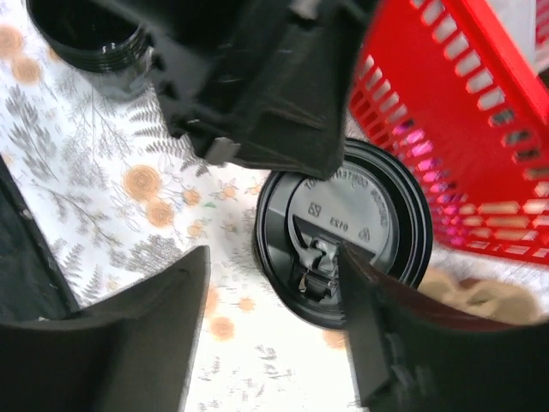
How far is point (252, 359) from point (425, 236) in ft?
0.917

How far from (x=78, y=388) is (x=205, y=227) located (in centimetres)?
33.6

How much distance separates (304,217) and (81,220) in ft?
0.971

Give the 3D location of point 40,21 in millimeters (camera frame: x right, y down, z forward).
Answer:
(-191, -154, 273)

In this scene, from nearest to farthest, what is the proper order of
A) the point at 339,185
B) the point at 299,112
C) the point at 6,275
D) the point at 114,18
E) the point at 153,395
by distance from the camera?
the point at 153,395 < the point at 299,112 < the point at 339,185 < the point at 114,18 < the point at 6,275

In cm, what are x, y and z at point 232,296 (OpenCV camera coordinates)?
(-4.9, 9.9, 38.5)

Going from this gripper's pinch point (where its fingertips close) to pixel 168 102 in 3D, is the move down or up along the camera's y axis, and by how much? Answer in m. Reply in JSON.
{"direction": "up", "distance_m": 0.050}

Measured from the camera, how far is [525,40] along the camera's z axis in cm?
30.4

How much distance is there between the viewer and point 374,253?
179mm

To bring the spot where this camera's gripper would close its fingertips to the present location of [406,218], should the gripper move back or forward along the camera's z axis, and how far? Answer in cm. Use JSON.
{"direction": "forward", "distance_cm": 2.9}

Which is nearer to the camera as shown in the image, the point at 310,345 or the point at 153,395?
the point at 153,395

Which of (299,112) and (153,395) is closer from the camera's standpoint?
(153,395)

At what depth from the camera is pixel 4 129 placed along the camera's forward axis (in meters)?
0.358

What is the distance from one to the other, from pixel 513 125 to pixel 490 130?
0.99 inches

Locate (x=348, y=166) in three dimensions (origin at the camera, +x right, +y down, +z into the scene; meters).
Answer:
(0.039, -0.023, 0.178)

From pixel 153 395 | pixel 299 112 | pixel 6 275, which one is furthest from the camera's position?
pixel 6 275

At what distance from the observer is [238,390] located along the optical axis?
37.4 centimetres

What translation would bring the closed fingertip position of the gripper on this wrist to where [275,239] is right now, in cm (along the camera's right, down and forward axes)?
(0.2, -0.5, 1.6)

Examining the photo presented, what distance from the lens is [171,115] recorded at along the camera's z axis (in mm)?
96

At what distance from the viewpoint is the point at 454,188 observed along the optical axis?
34.3 centimetres

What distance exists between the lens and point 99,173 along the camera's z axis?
0.372 meters

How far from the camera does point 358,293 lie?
103 millimetres

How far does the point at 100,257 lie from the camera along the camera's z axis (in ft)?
1.189

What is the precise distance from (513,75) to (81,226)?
0.404 metres

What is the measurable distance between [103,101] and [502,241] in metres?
0.449

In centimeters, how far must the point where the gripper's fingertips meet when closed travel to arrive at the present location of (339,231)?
4.5

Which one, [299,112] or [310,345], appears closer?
[299,112]
